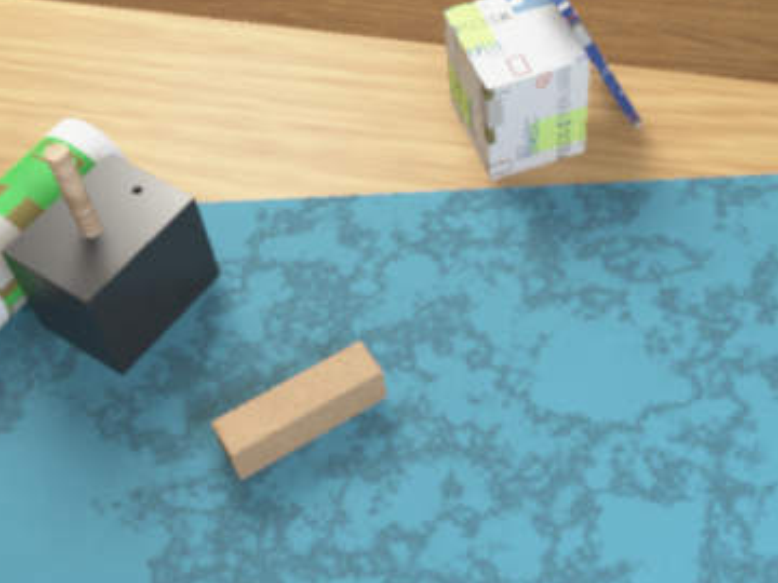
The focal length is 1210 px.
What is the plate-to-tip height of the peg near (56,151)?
5.5 centimeters
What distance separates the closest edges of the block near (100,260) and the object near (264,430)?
6.9 centimeters
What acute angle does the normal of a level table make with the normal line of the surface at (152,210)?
0°
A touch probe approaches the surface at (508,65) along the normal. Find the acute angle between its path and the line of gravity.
0°
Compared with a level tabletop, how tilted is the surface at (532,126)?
90°
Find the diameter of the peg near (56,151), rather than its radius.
1.1 centimeters
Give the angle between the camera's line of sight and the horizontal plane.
53°
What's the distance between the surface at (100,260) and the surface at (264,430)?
11.4 centimeters
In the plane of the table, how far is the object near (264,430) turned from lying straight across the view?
31°
